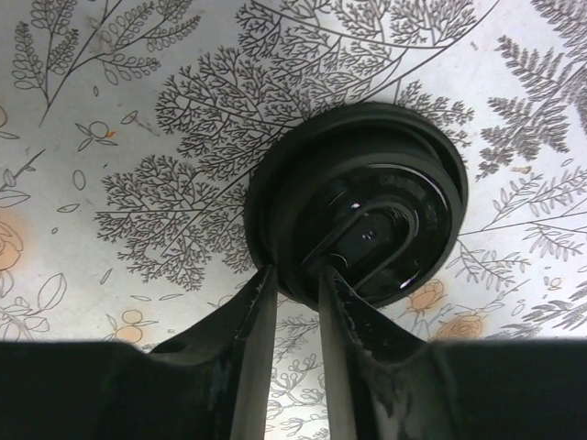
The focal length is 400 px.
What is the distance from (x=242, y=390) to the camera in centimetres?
6.7

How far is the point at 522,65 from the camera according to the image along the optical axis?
0.14 m

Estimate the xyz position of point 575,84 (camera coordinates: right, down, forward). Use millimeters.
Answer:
(108, -52, 149)

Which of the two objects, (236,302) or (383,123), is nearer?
(236,302)

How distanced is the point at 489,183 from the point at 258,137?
10.0 centimetres

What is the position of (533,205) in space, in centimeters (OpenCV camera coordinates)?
(10.8, -0.6, 17.6)

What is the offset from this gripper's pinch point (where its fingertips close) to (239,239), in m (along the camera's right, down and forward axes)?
(-0.023, -0.012, 0.010)

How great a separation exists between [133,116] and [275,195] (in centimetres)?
5.4

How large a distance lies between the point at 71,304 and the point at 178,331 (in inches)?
1.77

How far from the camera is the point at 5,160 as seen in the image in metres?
0.13

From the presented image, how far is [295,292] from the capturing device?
15.6cm

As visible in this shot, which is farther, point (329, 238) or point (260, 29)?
point (329, 238)

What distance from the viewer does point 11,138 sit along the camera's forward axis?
0.13 metres

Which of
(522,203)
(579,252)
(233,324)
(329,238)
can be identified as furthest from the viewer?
(579,252)

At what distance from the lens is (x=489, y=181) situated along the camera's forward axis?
0.17 meters

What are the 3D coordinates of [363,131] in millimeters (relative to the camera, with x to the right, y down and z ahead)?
(24, -30, 136)

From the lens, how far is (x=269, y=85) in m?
0.13

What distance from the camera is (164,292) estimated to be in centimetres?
16.7

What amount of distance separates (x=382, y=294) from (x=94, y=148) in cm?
11.9

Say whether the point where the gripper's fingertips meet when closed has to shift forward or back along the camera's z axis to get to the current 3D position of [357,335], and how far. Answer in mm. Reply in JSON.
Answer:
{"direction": "back", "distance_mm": 65}

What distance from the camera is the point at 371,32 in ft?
0.42

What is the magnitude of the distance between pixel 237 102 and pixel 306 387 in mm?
156

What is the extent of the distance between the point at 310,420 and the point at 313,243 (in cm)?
13.9

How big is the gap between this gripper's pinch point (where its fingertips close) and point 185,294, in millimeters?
52

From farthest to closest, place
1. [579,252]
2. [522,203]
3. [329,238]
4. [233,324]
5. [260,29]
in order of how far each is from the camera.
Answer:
[579,252] > [522,203] > [329,238] > [260,29] > [233,324]

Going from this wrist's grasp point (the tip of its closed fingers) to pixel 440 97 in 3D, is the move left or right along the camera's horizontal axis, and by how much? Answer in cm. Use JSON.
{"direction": "right", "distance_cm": 5.2}

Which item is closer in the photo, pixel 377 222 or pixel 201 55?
pixel 201 55
